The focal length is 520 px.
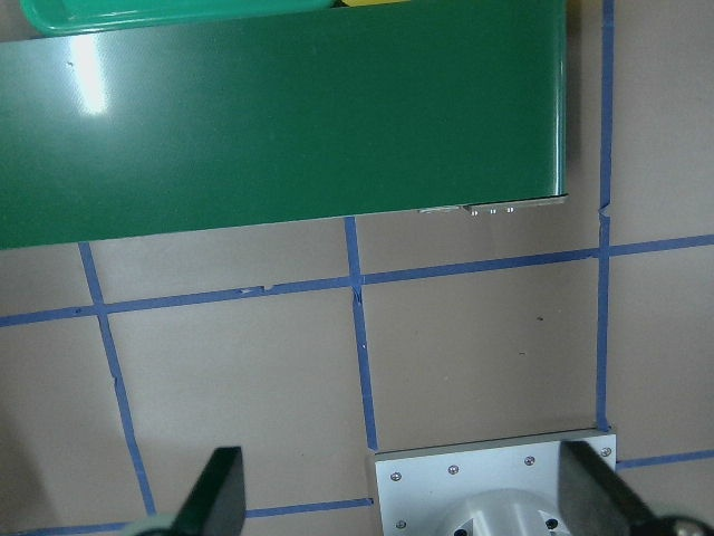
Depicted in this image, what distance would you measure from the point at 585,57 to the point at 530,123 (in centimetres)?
11.4

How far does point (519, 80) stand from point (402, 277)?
20.1cm

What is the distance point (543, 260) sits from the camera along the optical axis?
49.4cm

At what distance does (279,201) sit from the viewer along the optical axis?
0.398 metres

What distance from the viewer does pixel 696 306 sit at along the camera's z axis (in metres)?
0.511

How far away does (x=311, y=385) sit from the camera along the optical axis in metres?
0.523

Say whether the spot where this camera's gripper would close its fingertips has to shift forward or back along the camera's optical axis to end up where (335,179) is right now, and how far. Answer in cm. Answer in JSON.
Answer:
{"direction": "forward", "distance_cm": 23.5}

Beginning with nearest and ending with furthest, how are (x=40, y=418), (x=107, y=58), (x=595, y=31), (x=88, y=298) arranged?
(x=107, y=58) → (x=595, y=31) → (x=88, y=298) → (x=40, y=418)

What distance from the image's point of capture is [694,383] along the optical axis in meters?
0.534

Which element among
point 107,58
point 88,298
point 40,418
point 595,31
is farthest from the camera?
point 40,418

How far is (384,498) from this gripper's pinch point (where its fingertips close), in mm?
429

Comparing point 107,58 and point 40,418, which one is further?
point 40,418

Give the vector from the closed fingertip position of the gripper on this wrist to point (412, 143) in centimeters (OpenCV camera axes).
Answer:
(2.8, -15.1, 23.1)

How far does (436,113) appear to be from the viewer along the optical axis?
15.18 inches

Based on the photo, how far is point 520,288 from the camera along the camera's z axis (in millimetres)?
501

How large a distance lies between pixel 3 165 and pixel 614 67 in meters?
0.501

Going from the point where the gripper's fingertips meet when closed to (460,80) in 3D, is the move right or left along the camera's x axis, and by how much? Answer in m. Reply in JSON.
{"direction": "right", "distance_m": 0.062}

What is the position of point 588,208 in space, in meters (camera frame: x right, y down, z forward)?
(0.213, -0.056, 0.482)

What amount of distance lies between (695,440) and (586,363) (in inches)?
6.29

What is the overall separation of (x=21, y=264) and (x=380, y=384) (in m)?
0.360

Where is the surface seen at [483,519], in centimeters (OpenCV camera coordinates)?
(12.7, 25.7, 53.0)

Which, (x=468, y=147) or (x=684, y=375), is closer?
(x=468, y=147)

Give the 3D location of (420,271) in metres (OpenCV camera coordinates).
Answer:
(0.058, 0.004, 0.494)

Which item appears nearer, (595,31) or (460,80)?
(460,80)

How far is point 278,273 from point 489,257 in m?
0.200

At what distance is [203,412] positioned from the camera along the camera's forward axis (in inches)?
20.79

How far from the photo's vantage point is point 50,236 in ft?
1.309
